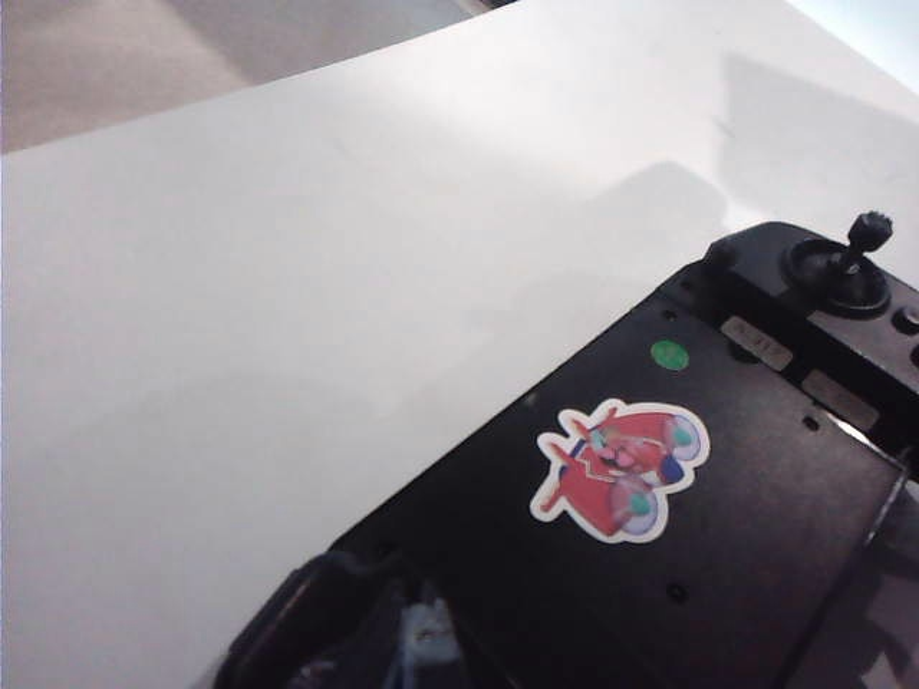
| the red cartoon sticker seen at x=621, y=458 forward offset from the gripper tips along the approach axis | 55 mm |
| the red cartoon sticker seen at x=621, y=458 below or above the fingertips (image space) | Above |
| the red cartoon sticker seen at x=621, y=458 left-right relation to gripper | Right |
